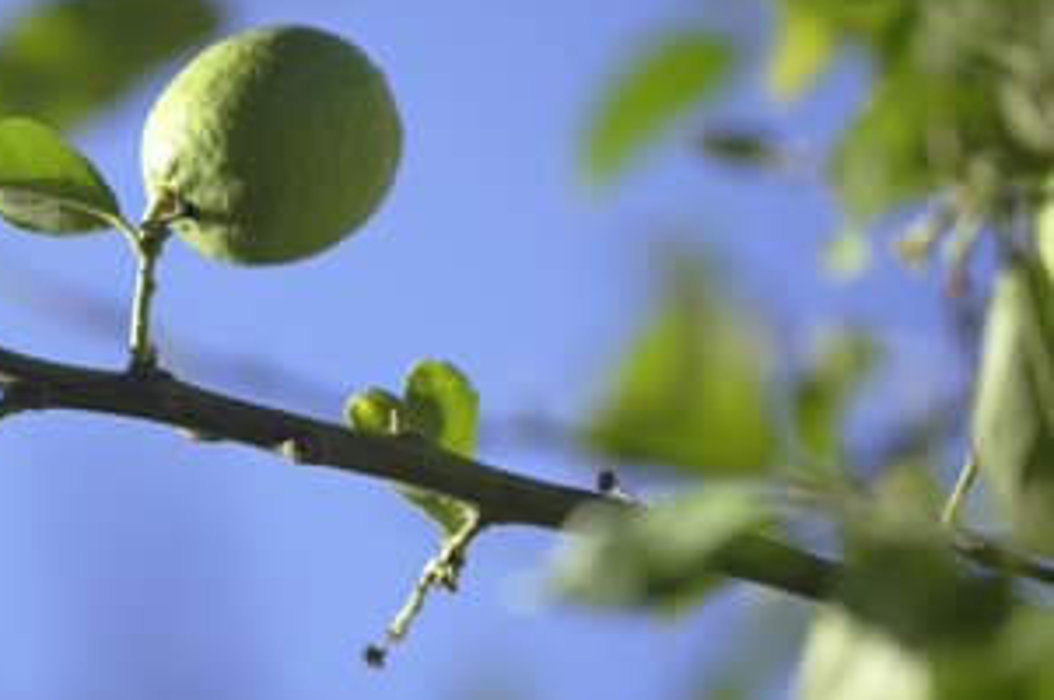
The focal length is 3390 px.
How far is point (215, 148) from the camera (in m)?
0.724
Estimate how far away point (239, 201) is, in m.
0.724
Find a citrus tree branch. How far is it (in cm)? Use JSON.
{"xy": [274, 428], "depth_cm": 66.7}
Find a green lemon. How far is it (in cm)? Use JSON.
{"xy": [271, 145], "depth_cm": 72.0}
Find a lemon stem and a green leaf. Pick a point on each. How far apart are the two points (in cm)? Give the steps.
Lemon stem: at (145, 278), depth ≈ 72.3 cm
Green leaf: at (5, 173), depth ≈ 72.4 cm
Difference across the image ≈ 3.7 cm
Depth difference = 72.4 - 72.3 = 0.1 cm
Total distance = sqrt(difference across the image^2 + depth difference^2) = sqrt(3.7^2 + 0.1^2) = 3.7 cm
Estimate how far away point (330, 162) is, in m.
0.721
